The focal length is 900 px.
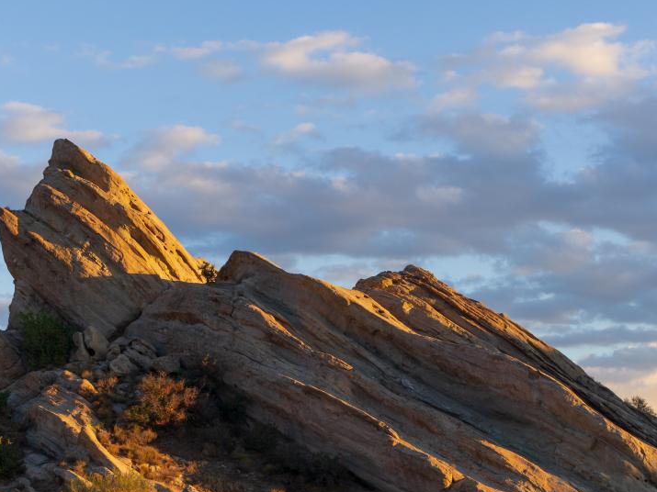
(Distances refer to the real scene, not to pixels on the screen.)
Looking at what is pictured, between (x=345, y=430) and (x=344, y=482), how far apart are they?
5.13 feet

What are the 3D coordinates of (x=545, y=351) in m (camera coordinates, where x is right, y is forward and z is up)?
(8.14, 34.32, -3.97)

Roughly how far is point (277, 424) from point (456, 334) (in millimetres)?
7574

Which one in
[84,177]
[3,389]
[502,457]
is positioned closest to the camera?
[502,457]

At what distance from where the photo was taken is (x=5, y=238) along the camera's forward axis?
3528cm

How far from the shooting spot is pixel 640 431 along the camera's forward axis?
3138 cm

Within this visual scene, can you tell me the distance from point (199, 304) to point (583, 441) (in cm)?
1371

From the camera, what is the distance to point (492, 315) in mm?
35050

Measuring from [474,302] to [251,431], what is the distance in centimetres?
1098

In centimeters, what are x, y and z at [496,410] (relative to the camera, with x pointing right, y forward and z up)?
(541, 2932, -533)

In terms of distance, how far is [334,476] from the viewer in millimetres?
27150

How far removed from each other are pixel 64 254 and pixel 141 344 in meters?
5.13

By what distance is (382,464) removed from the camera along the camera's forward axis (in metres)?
26.4

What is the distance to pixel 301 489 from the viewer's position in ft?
88.5

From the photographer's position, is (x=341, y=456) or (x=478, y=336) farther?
(x=478, y=336)

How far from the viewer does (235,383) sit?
1198 inches

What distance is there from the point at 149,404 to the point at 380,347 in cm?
812

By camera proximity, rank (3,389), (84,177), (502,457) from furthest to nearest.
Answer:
(84,177)
(3,389)
(502,457)

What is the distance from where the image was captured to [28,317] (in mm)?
33812

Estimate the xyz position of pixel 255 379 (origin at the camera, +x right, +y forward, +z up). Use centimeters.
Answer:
(-242, 2982, -446)

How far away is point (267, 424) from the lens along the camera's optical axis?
29528 mm

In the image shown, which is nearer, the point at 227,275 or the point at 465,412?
the point at 465,412
